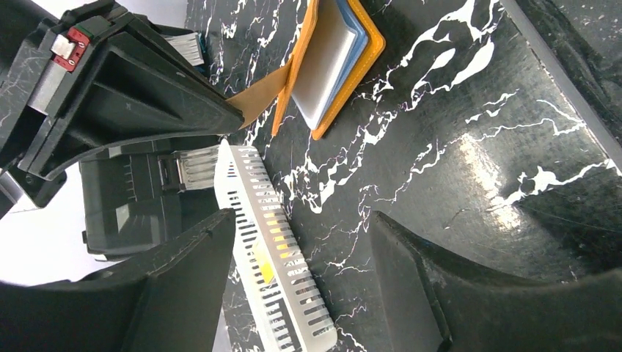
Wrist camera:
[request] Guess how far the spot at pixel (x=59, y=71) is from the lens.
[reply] 144 mm.
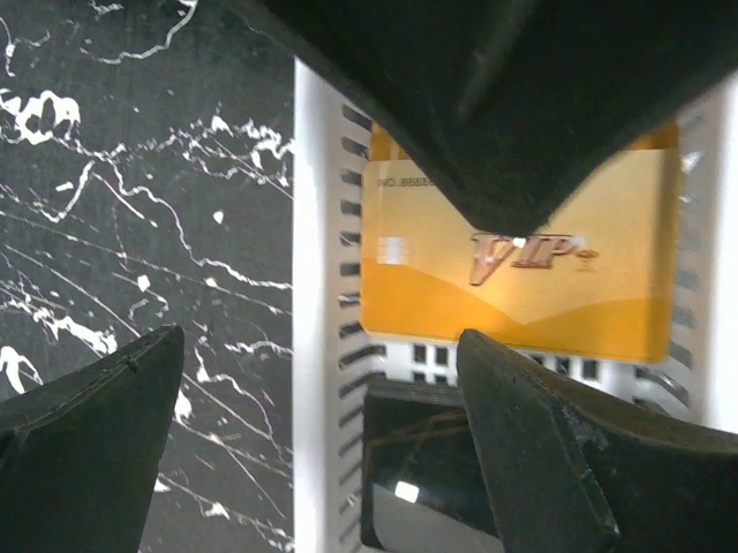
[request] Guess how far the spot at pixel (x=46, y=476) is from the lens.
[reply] 73 mm.
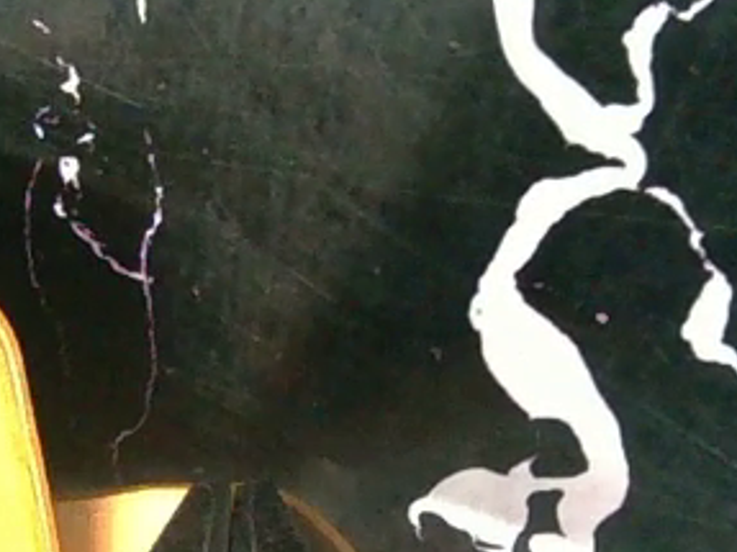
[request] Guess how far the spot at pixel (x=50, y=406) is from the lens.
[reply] 177 mm.
